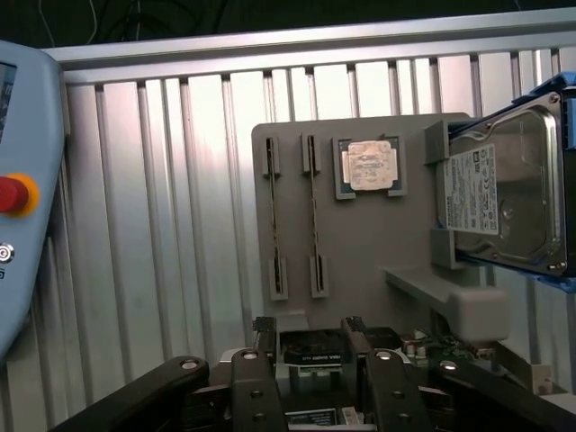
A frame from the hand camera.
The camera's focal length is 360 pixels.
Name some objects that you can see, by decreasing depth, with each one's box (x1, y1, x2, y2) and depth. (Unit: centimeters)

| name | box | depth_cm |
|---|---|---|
| black rectangular component | [280, 329, 342, 366] | 27.1 |
| silver hard drive | [436, 93, 567, 275] | 23.1 |

